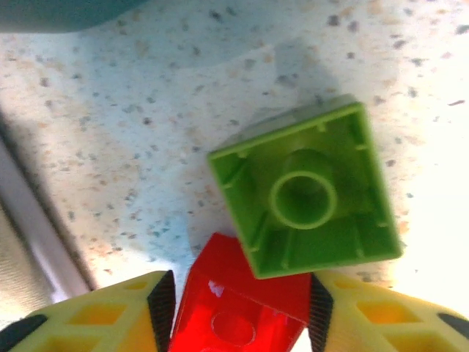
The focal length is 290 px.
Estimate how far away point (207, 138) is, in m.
0.084
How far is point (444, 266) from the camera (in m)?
0.078
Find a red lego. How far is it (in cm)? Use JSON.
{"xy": [231, 312], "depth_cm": 8.8}
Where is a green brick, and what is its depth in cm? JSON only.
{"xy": [319, 152], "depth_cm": 6.9}
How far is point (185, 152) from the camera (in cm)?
8.7
